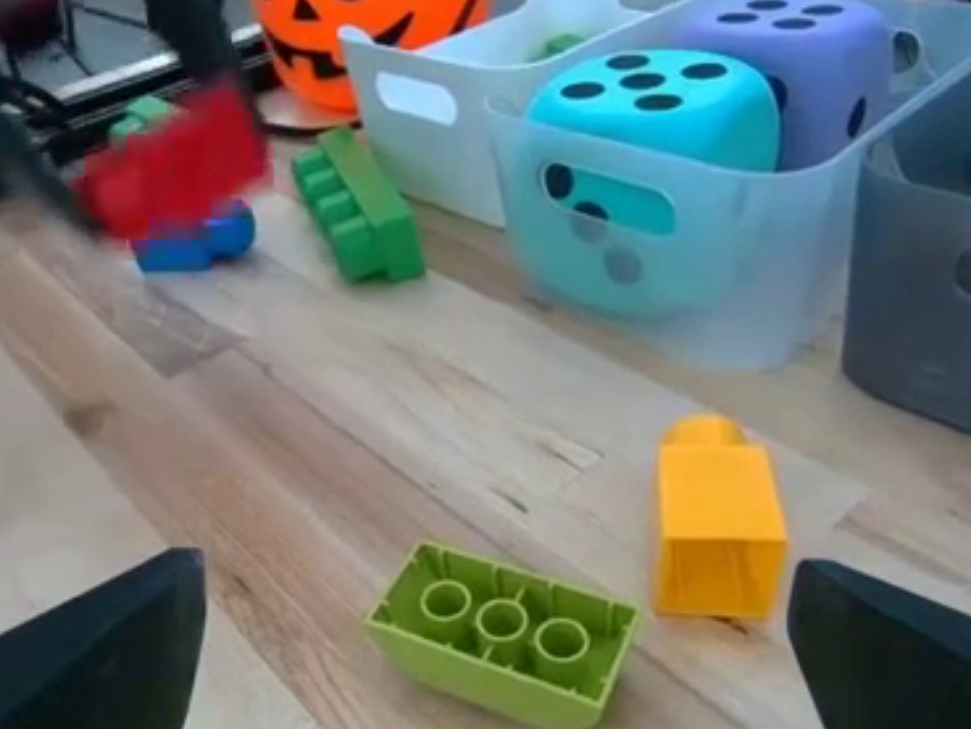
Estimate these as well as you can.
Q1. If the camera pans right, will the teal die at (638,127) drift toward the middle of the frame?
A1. yes

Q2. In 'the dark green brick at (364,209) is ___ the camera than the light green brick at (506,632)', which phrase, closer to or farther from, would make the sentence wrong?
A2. closer to

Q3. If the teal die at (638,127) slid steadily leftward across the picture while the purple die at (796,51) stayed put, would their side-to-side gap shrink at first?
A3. no

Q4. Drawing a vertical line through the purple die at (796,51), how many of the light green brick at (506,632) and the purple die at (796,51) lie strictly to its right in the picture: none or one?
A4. none

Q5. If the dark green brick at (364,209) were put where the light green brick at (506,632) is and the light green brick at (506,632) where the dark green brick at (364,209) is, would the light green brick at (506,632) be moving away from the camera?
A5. yes

